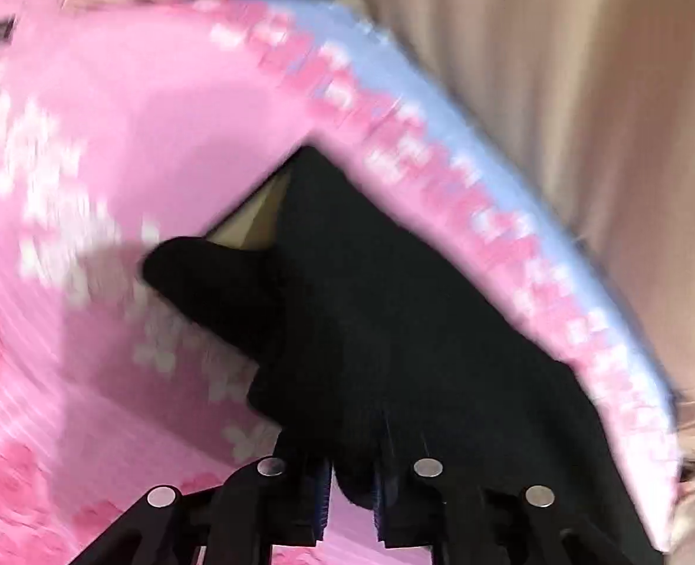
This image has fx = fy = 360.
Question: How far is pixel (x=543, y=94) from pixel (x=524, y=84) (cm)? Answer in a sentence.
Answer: In the real scene, pixel (x=543, y=94) and pixel (x=524, y=84) are separated by 2.5 cm, point to point.

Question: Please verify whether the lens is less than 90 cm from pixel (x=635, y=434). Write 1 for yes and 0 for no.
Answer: 1

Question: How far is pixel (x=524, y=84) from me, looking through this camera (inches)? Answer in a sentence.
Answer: In camera coordinates, pixel (x=524, y=84) has a depth of 13.3 in.

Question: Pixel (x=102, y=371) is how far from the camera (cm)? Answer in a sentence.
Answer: The camera is separated from pixel (x=102, y=371) by 13.8 cm.

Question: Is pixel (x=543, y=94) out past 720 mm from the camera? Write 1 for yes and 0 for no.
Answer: 0

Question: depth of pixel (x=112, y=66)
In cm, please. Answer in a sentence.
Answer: The camera is separated from pixel (x=112, y=66) by 19.9 cm.

